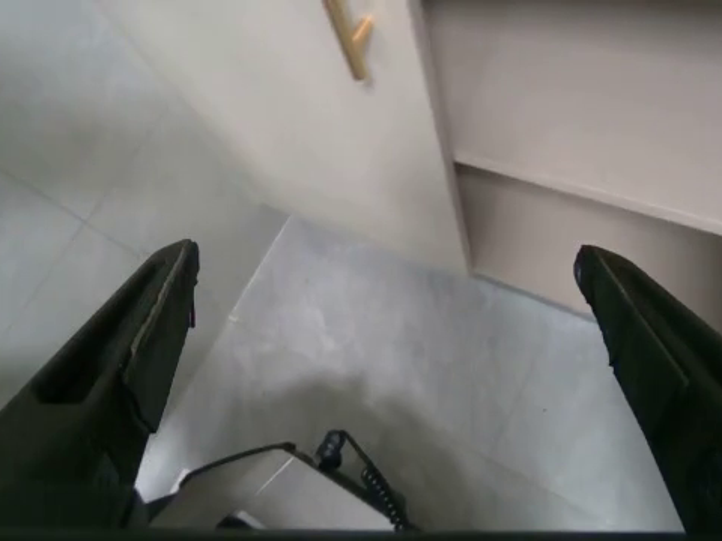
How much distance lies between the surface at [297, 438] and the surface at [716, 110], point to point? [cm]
Close to 74.9 cm.

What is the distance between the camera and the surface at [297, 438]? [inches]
The surface at [297, 438] sits about 34.2 in away.

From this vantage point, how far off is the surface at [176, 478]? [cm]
That's 91.6 cm.

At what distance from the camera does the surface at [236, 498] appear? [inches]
Approximately 24.6 in.

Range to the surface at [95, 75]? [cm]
57.9 cm or so.

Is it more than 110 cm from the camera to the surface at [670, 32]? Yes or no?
no

